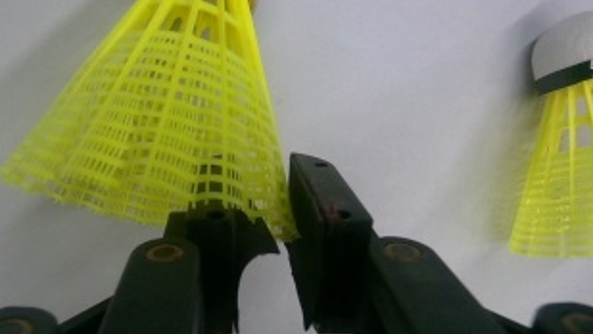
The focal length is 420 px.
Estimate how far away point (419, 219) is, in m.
0.15
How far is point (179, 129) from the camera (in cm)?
7.2
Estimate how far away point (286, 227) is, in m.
0.09
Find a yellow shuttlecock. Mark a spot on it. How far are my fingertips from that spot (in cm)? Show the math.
Where the fingertips would meet: pixel (258, 199), depth: about 10.8 cm
Yellow shuttlecock: pixel (582, 204), depth: about 13.2 cm
Forward = object depth - fingertip depth = 13.2 - 10.8 = 2.4 cm
Right of the fingertips: about 10.4 cm
Down from the fingertips: about 0.1 cm
Total distance = sqrt(forward^2 + right^2 + down^2) = sqrt(2.4^2 + 10.4^2 + 0.1^2) = 10.7 cm
